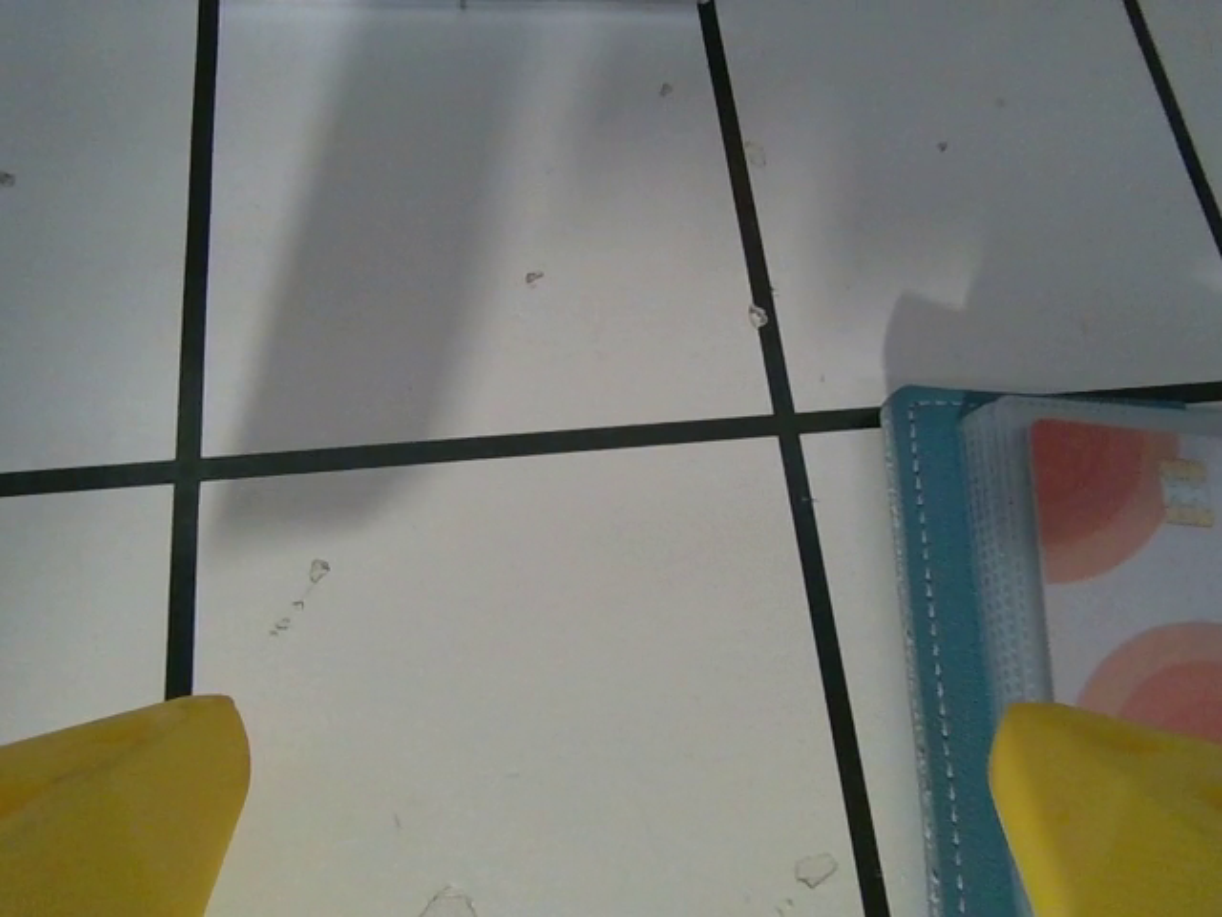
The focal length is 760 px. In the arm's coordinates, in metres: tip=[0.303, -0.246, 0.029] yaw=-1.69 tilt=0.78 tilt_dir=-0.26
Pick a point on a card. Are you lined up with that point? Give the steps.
Card: pixel (1127, 554)
Spot straight below the gripper: (598, 732)
Error right in the image ≈ 0.082 m
Error up in the image ≈ 0.026 m
Image right, in the arm's axes = (cos(yaw), sin(yaw)) = (cos(-1.69), sin(-1.69)) = (-0.119, -0.993)
Image up, in the arm's axes = (-sin(yaw), cos(yaw)) = (0.993, -0.119)
Move = error right × image right + error up × image up = 0.082 × (-0.119, -0.993) + 0.026 × (0.993, -0.119) = (0.016, -0.085) m
New position = tip + move = (0.303, -0.246) + (0.016, -0.085) = (0.319, -0.331) m
Length of the move = √(0.016² + (-0.085)²) = 0.086 m
Lined up (within 0.02 m)? 0.086 ≥ 0.02, so no
